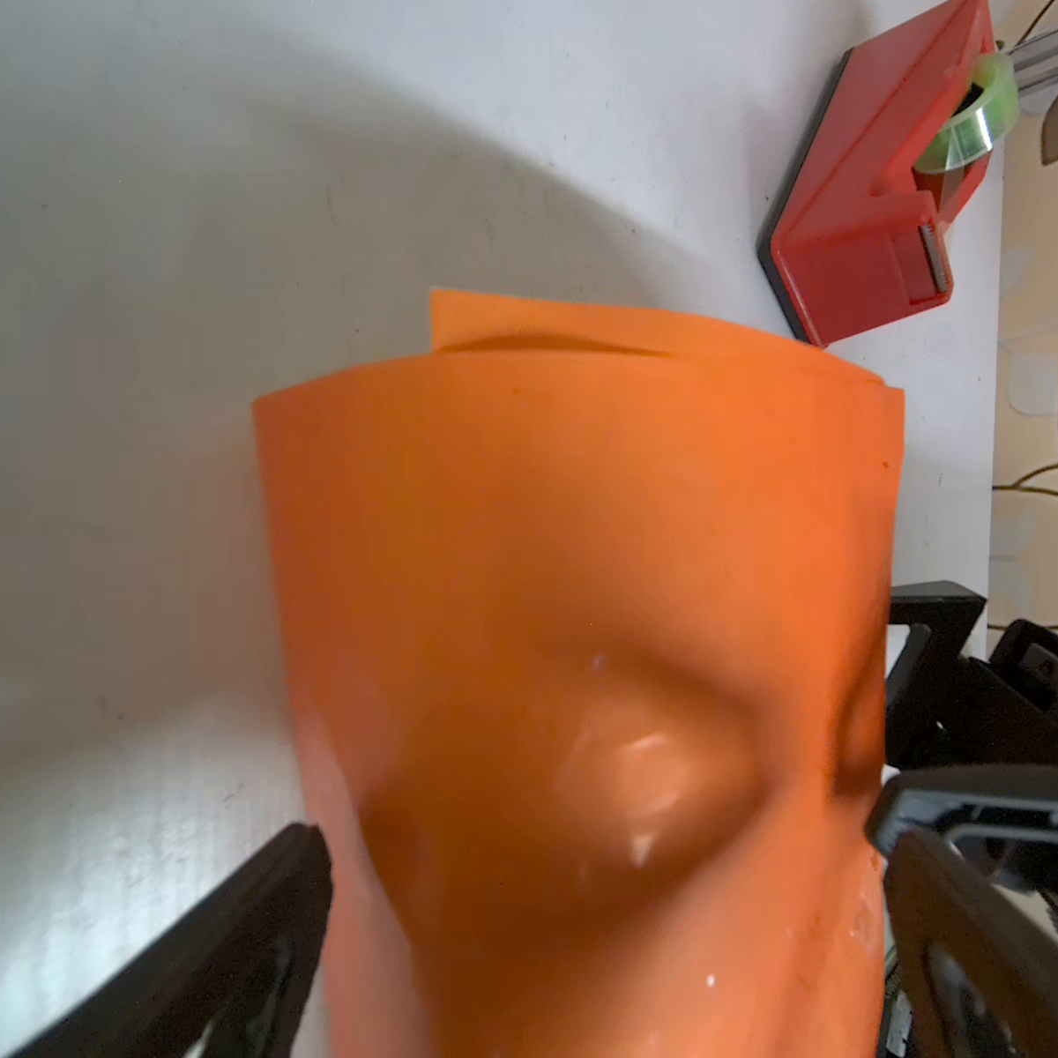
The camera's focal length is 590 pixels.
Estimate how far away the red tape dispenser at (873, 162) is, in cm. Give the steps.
Real size ≈ 7.8 cm
Endpoints: (808, 138), (968, 197)
Apparent size = √((968 − 808)² + (197 − 138)²) = 171 px
Depth = focal length × real size / apparent size = 590 × 7.8 / 171 = 26.9 cm
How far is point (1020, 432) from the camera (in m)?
0.631
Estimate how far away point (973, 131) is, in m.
0.256
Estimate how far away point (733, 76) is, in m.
0.246
